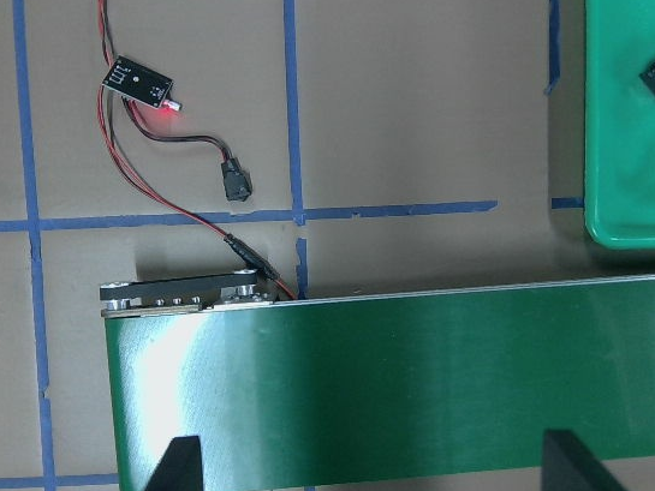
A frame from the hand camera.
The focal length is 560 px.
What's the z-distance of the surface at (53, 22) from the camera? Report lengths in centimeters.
49.4
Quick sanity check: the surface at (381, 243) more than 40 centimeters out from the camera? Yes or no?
Yes.
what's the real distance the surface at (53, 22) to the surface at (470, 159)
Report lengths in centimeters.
39.6
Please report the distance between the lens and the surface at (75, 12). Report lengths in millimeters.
495
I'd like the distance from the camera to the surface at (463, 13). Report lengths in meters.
0.513
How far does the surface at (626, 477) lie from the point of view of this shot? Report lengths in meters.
0.540
